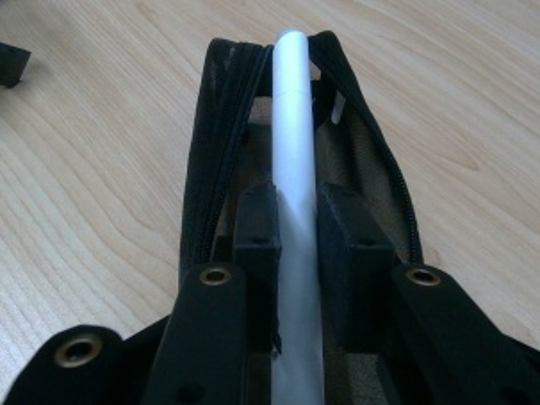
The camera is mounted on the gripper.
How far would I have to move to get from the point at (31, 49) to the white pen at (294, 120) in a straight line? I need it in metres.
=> Just about 0.216m.
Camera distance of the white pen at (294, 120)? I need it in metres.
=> The depth is 0.124m.
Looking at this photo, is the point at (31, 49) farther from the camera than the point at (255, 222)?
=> yes
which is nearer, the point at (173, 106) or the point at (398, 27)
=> That would be the point at (173, 106).
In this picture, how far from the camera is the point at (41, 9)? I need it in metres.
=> It's roughly 0.262m from the lens.
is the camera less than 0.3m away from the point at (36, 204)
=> yes
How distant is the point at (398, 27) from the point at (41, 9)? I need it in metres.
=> About 0.251m.
